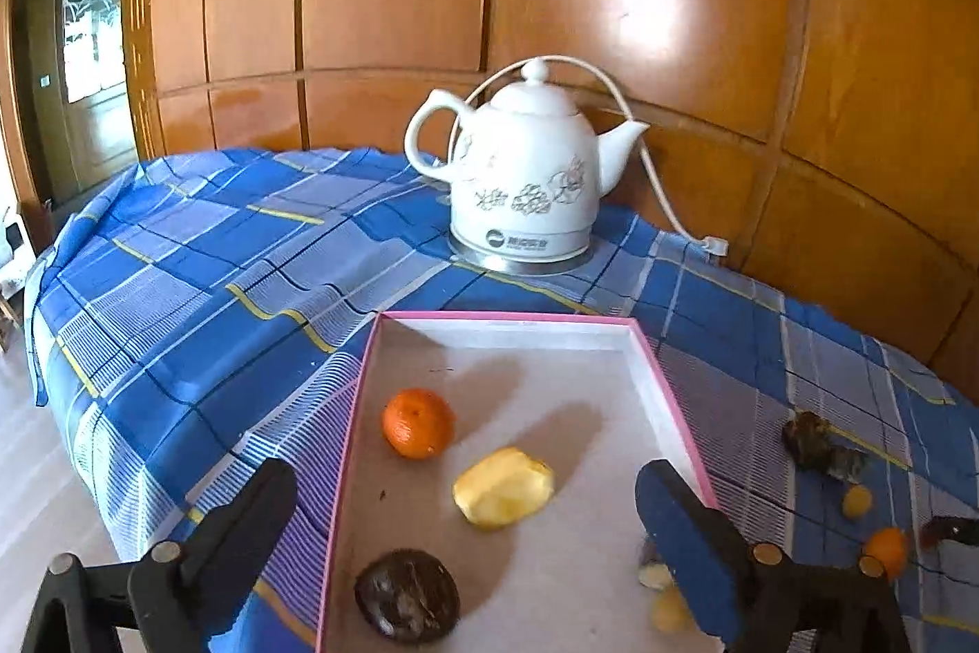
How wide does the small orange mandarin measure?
The real width of the small orange mandarin is roughly 4.0 cm.
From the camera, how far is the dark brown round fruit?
Judging by eye, the dark brown round fruit is 15.1 cm from the camera.
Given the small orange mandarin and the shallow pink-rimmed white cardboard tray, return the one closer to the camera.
Between the small orange mandarin and the shallow pink-rimmed white cardboard tray, the one more in the foreground is the small orange mandarin.
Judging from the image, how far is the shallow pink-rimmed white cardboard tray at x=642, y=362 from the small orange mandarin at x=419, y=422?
The distance separating the shallow pink-rimmed white cardboard tray and the small orange mandarin is roughly 16.0 cm.
